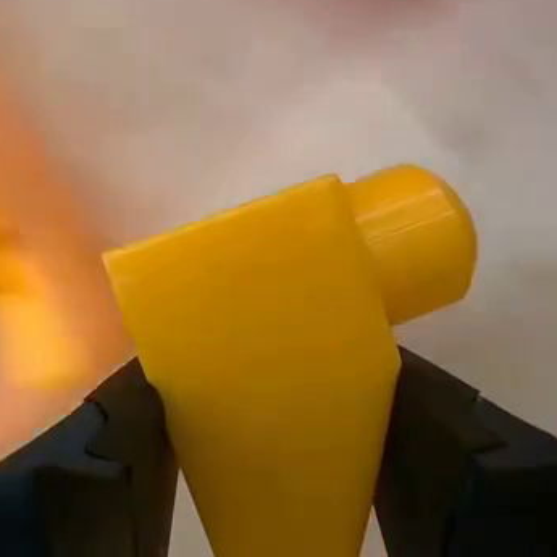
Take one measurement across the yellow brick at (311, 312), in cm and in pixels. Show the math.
Real span ≈ 4.8 cm
Edge pixels: (270, 196), (374, 486)
Span in pixels = sqrt((374 - 270)^2 + (486 - 196)^2) = 308 px
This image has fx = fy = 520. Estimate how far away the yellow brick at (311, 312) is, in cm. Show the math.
Depth = focal length * real span / span in pixels = 520 * 4.8 / 308 = 8.1 cm
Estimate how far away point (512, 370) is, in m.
0.18
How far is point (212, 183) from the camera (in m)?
0.21
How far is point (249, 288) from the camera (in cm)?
7.7
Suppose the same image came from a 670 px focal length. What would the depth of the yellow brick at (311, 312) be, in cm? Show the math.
Depth = focal length * real span / span in pixels = 670 * 4.8 / 308 = 10.4 cm
